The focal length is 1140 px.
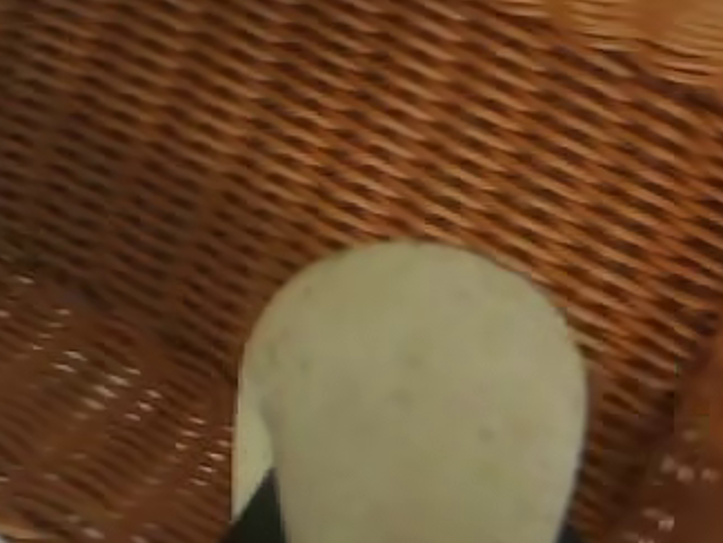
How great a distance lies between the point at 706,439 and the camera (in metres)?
0.255

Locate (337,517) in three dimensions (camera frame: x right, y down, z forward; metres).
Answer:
(-0.002, 0.019, 0.088)

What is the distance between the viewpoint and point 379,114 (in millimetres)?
281

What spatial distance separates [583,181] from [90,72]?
12.9 centimetres

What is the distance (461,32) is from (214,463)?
120mm

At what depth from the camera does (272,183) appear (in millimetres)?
289

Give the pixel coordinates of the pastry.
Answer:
(414, 452)

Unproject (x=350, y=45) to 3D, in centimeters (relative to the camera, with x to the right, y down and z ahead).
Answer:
(-0.3, -5.6, 28.1)

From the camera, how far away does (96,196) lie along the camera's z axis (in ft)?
0.986

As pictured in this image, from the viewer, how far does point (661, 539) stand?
256mm

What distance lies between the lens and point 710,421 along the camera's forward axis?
256mm

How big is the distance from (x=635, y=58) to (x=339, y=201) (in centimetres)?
7.9

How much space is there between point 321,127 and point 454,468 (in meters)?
0.205

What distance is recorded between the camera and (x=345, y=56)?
0.282 metres

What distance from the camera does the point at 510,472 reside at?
8.7 cm
